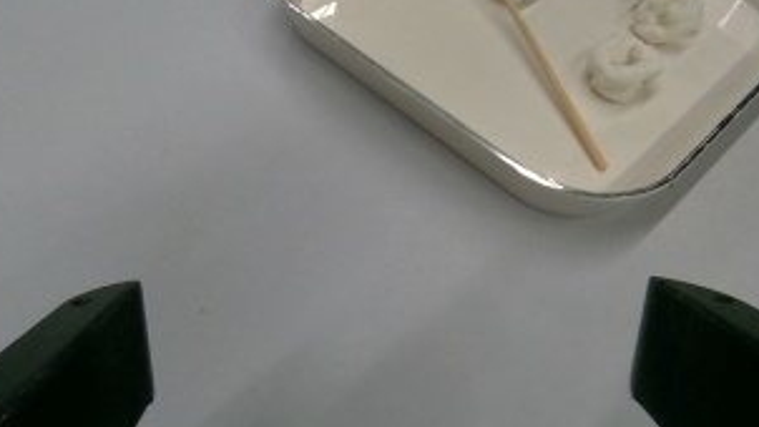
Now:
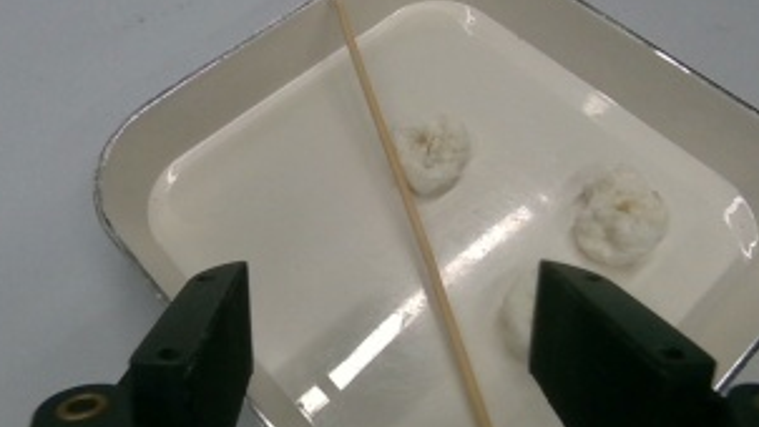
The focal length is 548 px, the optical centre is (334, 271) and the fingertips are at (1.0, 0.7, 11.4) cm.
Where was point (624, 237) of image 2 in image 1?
[674, 16]
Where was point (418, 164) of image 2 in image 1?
out of view
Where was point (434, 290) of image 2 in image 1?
[536, 58]
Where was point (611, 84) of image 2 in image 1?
out of view
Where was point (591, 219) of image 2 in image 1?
[646, 9]
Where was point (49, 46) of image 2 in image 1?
out of view
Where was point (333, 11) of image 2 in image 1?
out of view
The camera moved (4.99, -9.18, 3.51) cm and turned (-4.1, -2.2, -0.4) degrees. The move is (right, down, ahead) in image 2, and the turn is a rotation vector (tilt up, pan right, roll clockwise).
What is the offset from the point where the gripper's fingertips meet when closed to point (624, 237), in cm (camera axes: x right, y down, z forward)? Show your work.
Match in image 1: (674, 16)
Lens distortion: small
With the camera's turn undone = (674, 16) rotated by (4.1, 2.2, 0.4) degrees = (720, -38)
Parallax in y = -38 − 237 = -275 px
Pixels from centre = -38 − 271 = -309 px
Depth = (focal length × move down − pixels from centre × move ahead) ÷ parallax = (548 × (-9.18) − (-309) × 3.51) ÷ (-275) = (-5030.64 − (-1084.59)) ÷ (-275) = -3946.05 ÷ (-275) = 14.3 cm
Right of the camera = (x − centre x) × depth ÷ focal length = (624 − 334) × 14.3 ÷ 548 = 7.6 cm
Down from the camera = (y − centre y) × depth ÷ focal length = (237 − 271) × 14.3 ÷ 548 = -0.9 cm
Offset = (right, down, depth) − fingertips = (7.6, -0.9, 14.3) − (1.0, 0.7, 11.4) = (6.6, -1.6, 2.9) cm
Would the fingertips close on that exact spot? no
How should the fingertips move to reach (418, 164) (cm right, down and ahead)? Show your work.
Match in image 1: out of view, so can't triangulate
Depth ≈ 15.3 cm
Right of the camera = (x − centre x) × depth ÷ focal length = (418 − 334) × 15.3 ÷ 548 = 2.3 cm
Down from the camera = (y − centre y) × depth ÷ focal length = (164 − 271) × 15.3 ÷ 548 = -3.0 cm
Offset = (right, down, depth) − fingertips = (2.3, -3.0, 15.3) − (1.0, 0.7, 11.4) = (1.3, -3.7, 3.9) cm
Would the fingertips close on that exact spot? no
